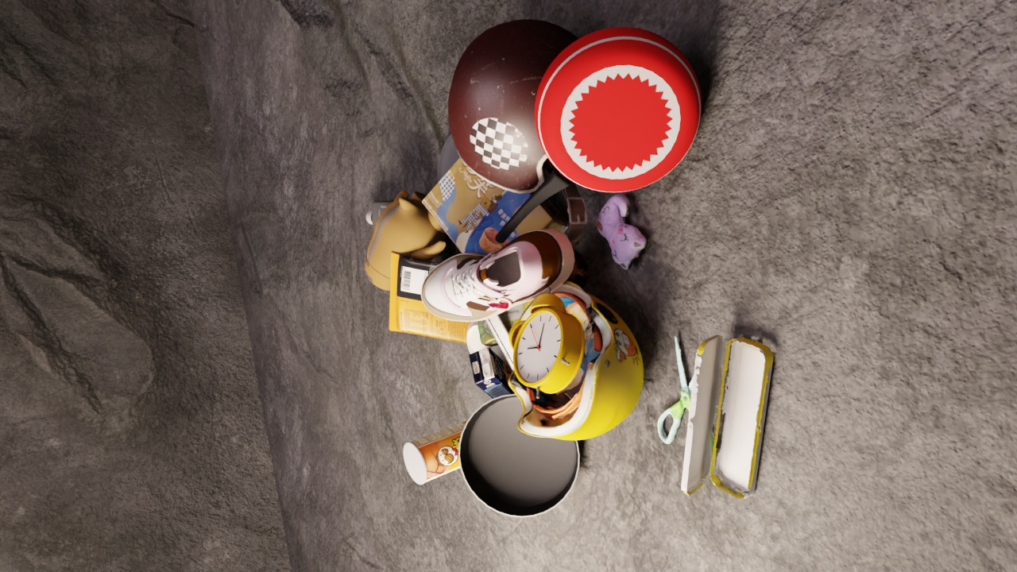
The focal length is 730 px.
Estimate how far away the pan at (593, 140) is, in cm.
95.1
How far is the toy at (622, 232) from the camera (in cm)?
104.6
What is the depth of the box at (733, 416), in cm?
90.6
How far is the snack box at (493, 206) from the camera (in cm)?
120.4
